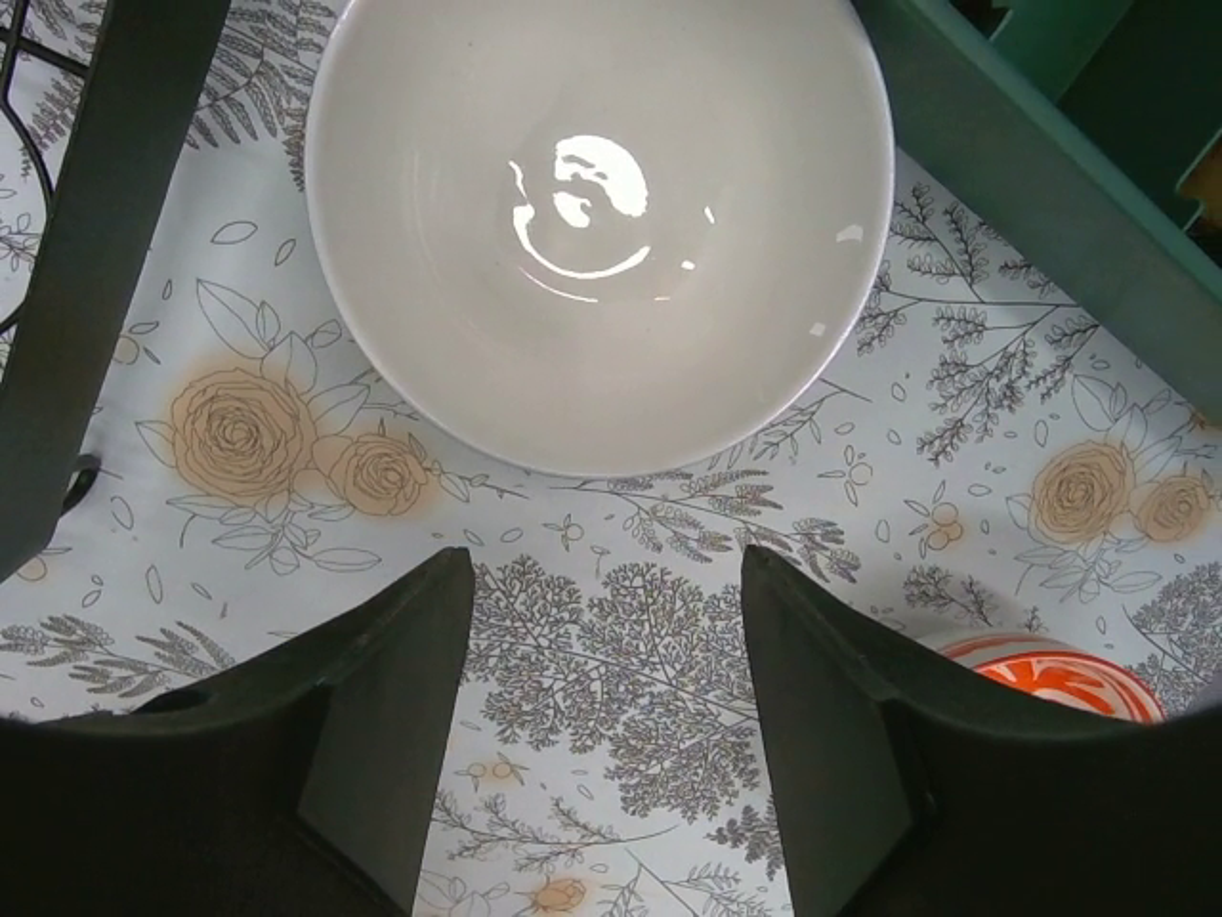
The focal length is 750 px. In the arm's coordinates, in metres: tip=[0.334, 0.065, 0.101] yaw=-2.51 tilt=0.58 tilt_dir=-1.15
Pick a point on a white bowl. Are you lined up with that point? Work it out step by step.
White bowl: at (600, 214)
Going straight down, the gripper lands at: (569, 442)
Error right in the image ≈ 0.010 m
Error up in the image ≈ 0.067 m
Image right, in the arm's axes = (cos(yaw), sin(yaw)) = (cos(-2.51), sin(-2.51)) = (-0.807, -0.590)
Image up, in the arm's axes = (-sin(yaw), cos(yaw)) = (0.590, -0.807)
Move = error right × image right + error up × image up = 0.010 × (-0.807, -0.590) + 0.067 × (0.590, -0.807) = (0.031, -0.060) m
Target = tip + move = (0.334, 0.065) + (0.031, -0.060) = (0.365, 0.005) m
Length of the move = √(0.031² + (-0.060)²) = 0.068 m
Lined up (within 0.02 m)? 0.068 ≥ 0.02, so no
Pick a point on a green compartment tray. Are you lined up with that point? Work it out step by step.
Green compartment tray: at (1062, 132)
Going straight down, the gripper lands at: (569, 442)
Error right in the image ≈ 0.085 m
Error up in the image ≈ 0.080 m
Image right, in the arm's axes = (cos(yaw), sin(yaw)) = (cos(-2.51), sin(-2.51)) = (-0.807, -0.590)
Image up, in the arm's axes = (-sin(yaw), cos(yaw)) = (0.590, -0.807)
Move = error right × image right + error up × image up = 0.085 × (-0.807, -0.590) + 0.080 × (0.590, -0.807) = (-0.021, -0.115) m
Target = tip + move = (0.334, 0.065) + (-0.021, -0.115) = (0.313, -0.050) m
Length of the move = √((-0.021)² + (-0.115)²) = 0.117 m
Lined up (within 0.02 m)? 0.117 ≥ 0.02, so no
